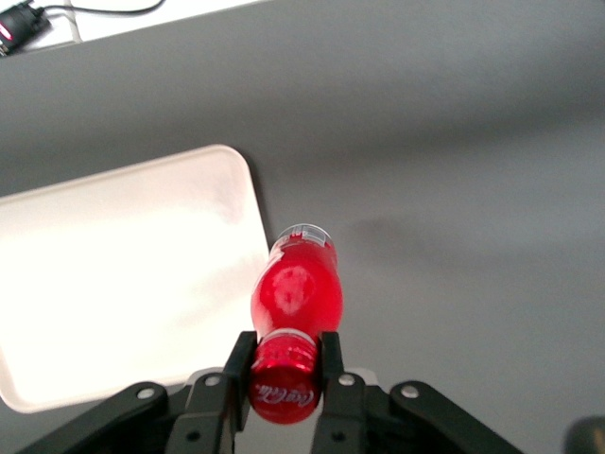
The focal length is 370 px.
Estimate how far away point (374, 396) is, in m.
0.11
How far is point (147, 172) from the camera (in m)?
0.42
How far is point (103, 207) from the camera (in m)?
0.43
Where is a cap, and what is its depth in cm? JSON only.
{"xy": [285, 392], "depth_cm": 12.8}
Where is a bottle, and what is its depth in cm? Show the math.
Location: (297, 297)
Opposite edges: (253, 322), (338, 325)
Size in the image = √((338 − 253)² + (325 − 322)²) = 85 px
True size ≈ 4.2 cm
Depth = focal length × true size ÷ size in the image = 370 × 4.2 ÷ 85 = 18.3 cm
